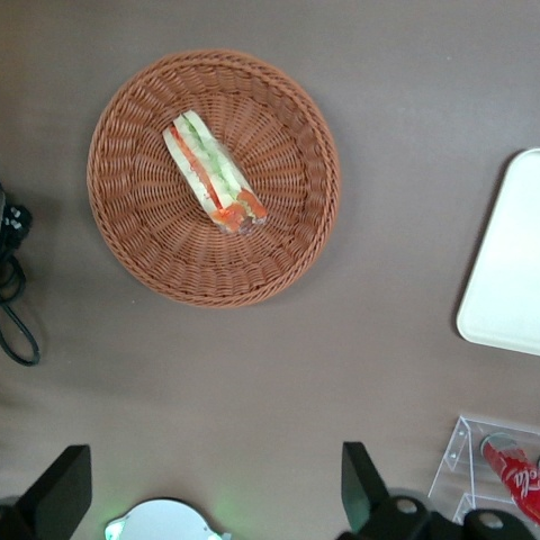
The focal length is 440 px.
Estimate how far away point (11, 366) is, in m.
0.63
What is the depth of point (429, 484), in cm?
68.6
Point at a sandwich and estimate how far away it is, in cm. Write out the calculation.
Pixel: (213, 172)
Endpoints: (191, 188), (233, 161)
Size in the image = sqrt((233 - 191)**2 + (188 - 161)**2) = 50 px
True size ~ 5.2 cm
Depth = focal length * true size / size in the image = 440 * 5.2 / 50 = 45.8 cm
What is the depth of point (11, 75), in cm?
52.4
